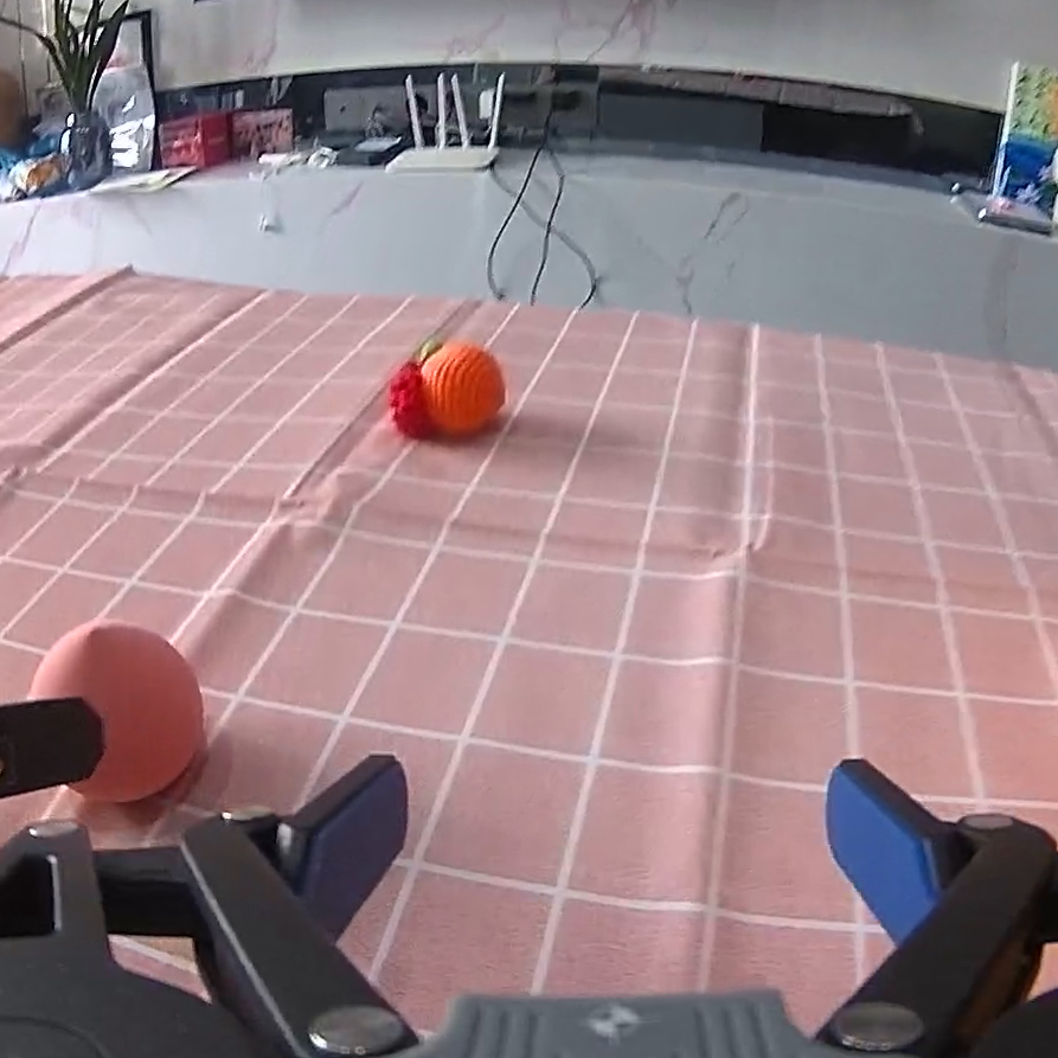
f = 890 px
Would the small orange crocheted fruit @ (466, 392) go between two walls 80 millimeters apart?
yes
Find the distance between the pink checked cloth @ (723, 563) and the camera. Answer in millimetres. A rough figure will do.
332
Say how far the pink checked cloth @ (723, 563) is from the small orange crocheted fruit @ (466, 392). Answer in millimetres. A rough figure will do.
144
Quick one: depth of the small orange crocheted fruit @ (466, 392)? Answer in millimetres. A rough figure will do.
391
